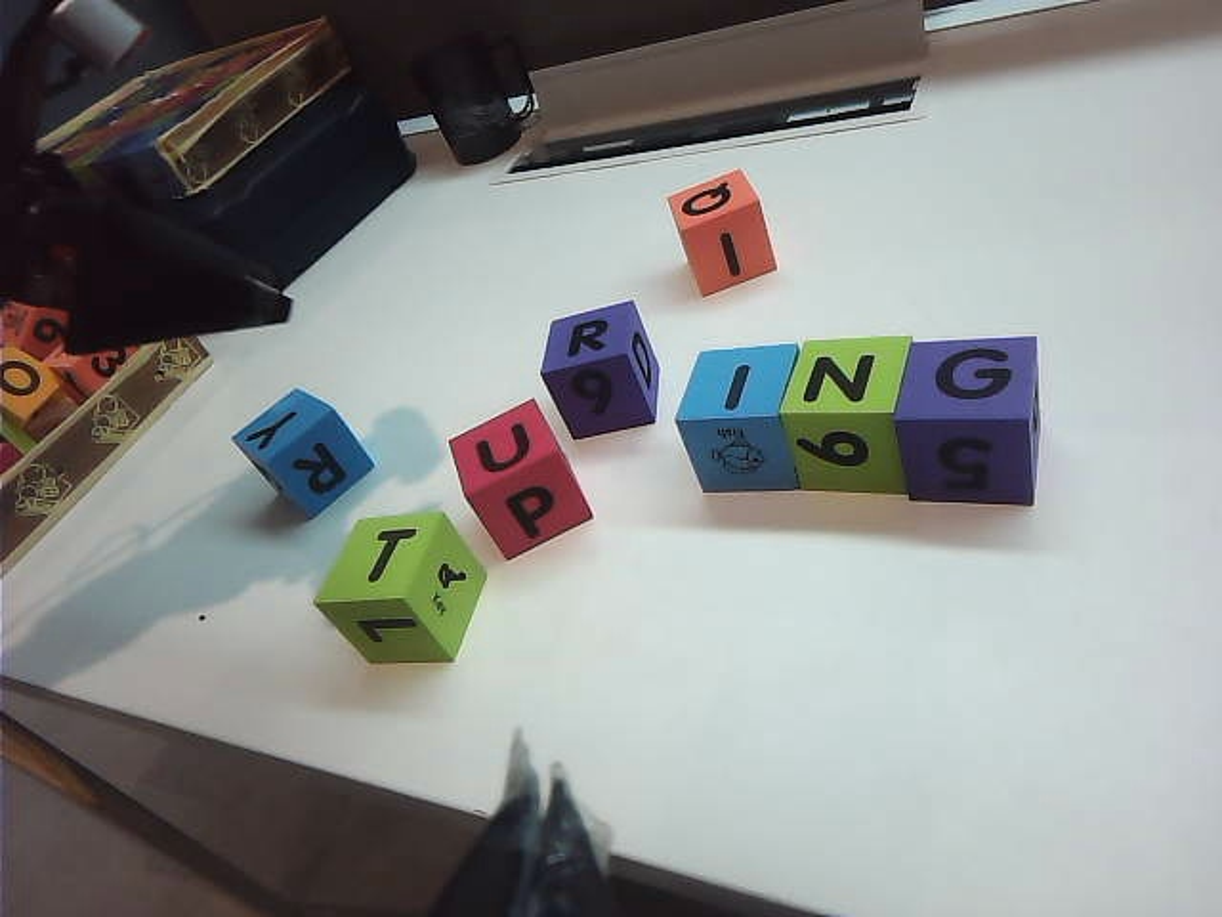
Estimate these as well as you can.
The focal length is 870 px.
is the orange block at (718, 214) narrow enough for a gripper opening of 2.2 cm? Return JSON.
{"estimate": false}
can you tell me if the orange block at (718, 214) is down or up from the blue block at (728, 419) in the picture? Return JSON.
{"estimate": "up"}
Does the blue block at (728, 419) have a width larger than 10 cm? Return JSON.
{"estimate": false}
